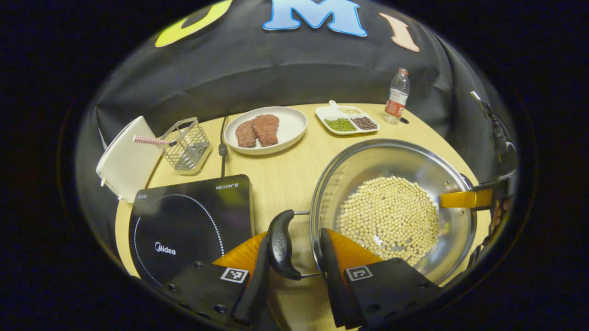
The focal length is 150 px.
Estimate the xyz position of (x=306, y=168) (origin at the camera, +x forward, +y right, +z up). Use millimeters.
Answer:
(278, 23, 0)

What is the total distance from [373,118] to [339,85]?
171 millimetres

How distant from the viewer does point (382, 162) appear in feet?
0.702

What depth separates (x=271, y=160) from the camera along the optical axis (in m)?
0.298

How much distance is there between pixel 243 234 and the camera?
14.6 centimetres

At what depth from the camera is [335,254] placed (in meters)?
0.091

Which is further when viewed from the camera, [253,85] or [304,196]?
[253,85]

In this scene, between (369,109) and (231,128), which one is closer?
(231,128)

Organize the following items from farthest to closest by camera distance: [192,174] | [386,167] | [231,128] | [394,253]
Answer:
1. [231,128]
2. [192,174]
3. [386,167]
4. [394,253]

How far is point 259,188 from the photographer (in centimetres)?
25.2

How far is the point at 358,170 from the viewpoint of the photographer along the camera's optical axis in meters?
0.209

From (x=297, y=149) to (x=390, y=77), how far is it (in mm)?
490

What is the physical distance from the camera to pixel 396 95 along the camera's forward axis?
307 millimetres

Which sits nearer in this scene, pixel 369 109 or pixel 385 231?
pixel 385 231

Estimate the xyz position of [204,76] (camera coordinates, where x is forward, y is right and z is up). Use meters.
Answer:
(0.306, -0.281, 0.326)

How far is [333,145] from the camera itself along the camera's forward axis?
32.0 centimetres

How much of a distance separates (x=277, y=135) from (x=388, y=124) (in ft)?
1.136

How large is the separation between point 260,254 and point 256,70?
487 millimetres

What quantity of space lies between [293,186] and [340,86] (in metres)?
0.419

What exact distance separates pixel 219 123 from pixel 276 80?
0.806 feet

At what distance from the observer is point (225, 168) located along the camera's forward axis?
29.2 centimetres

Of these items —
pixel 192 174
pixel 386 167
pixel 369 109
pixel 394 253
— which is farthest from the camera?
pixel 369 109

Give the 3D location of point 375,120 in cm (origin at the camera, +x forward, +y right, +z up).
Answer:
(39.2, 25.6, 17.1)
